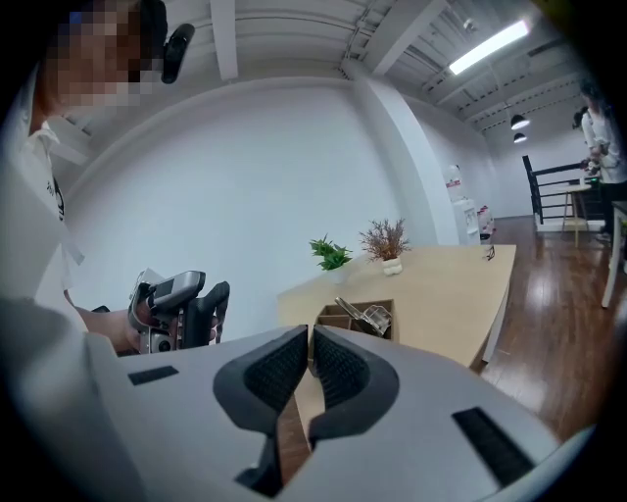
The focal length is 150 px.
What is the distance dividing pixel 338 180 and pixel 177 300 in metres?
1.273

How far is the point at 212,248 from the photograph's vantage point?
0.927 meters

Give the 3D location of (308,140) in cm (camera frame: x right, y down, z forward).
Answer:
(-2.4, -94.7, 107.7)

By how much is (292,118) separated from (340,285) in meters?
1.428

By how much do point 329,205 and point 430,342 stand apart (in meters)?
1.064

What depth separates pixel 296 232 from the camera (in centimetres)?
107.7

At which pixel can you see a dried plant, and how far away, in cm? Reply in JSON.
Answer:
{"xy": [385, 239], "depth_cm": 64.1}

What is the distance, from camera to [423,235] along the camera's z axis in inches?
50.79

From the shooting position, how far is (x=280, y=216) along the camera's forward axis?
1.044m

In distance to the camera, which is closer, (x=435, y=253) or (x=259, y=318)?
(x=435, y=253)

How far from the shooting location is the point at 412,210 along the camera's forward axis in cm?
130.6

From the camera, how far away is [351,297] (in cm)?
64.3

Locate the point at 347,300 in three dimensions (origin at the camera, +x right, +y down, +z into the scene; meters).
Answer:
(0.162, 0.214, 0.631)

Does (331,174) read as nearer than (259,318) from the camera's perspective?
No

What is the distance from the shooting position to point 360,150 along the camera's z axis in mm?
1208

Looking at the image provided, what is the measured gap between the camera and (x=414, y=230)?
1.369 m

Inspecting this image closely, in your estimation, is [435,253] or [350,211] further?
[350,211]

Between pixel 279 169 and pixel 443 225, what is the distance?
1.624 meters
